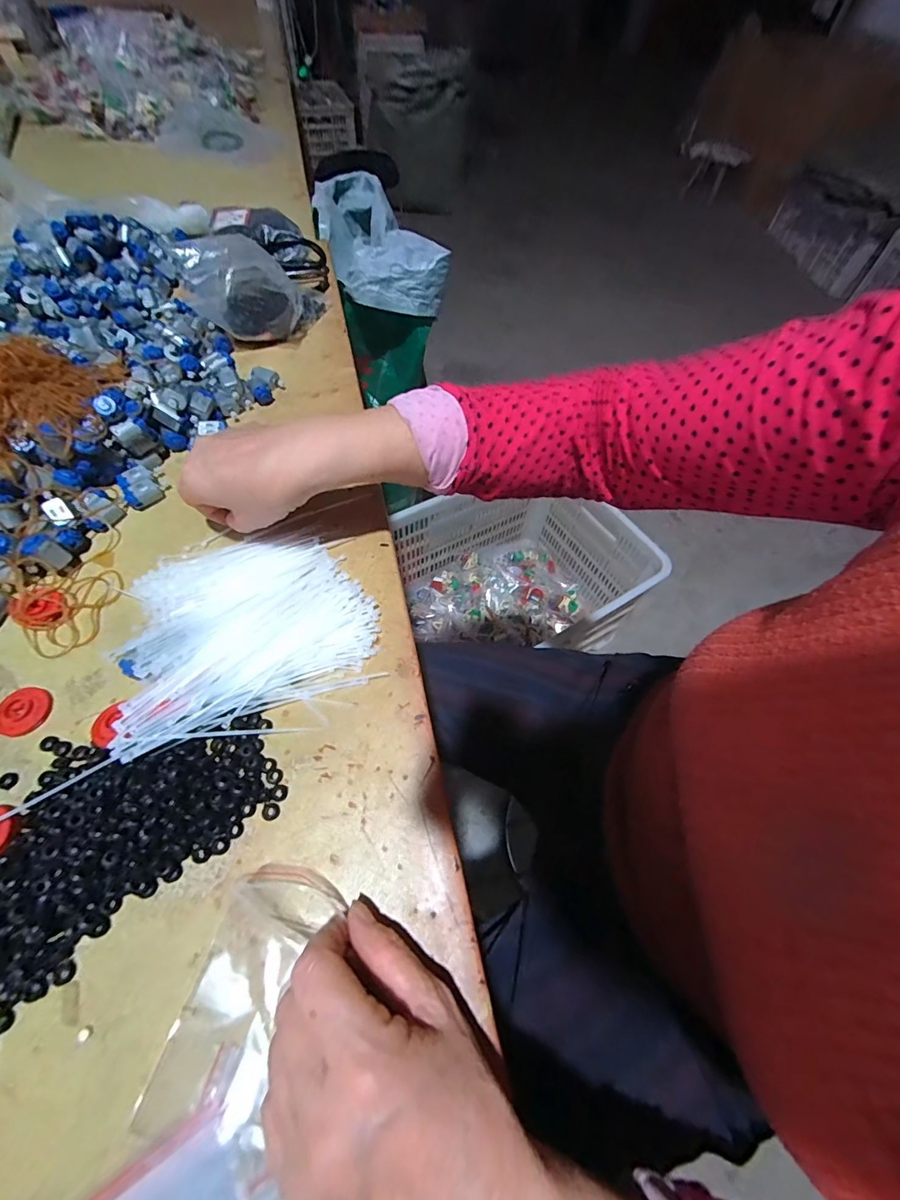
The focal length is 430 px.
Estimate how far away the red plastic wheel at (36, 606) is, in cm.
33.0
